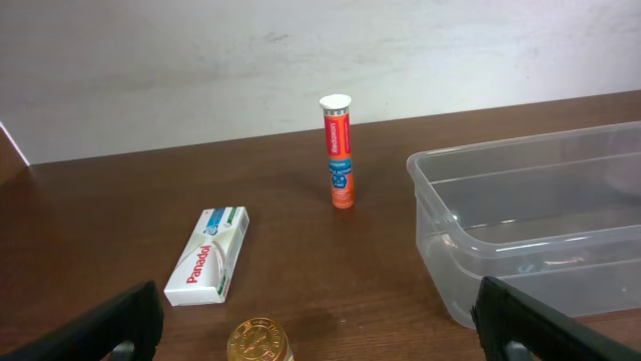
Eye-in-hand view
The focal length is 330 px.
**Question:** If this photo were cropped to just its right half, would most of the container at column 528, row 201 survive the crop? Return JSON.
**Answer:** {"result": "yes"}

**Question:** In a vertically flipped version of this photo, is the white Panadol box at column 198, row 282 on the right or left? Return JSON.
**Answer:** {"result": "left"}

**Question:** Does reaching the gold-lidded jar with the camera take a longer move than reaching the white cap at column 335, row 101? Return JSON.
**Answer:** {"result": "no"}

